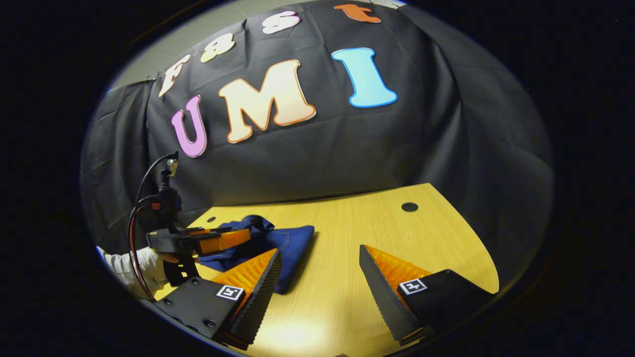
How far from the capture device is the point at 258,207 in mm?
689

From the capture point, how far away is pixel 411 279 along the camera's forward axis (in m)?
0.07

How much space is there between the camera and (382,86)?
1.347 feet

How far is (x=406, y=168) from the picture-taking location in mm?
536

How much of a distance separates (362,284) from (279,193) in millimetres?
510

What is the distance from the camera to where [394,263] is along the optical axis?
0.330 ft

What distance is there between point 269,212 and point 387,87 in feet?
2.31

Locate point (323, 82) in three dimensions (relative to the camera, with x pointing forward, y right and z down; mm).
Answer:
(444, 17, -392)

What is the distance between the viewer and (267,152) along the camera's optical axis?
569 millimetres

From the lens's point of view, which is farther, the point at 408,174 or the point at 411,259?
the point at 408,174

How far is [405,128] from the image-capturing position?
0.46 m

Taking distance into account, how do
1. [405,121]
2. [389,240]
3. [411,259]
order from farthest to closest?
1. [405,121]
2. [389,240]
3. [411,259]

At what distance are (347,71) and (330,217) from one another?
0.58m

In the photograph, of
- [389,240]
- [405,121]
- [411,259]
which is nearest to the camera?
[411,259]

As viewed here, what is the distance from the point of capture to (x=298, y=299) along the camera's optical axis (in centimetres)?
23.9

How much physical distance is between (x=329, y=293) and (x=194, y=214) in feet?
3.54

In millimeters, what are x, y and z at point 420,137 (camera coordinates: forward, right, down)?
(471, 377, -186)

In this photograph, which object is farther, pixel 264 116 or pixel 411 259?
pixel 264 116

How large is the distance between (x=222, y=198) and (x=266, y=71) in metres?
0.71

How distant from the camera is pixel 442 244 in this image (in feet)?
0.87

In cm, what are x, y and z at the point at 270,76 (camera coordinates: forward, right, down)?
(44.7, -18.0, -44.9)

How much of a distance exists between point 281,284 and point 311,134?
504 mm
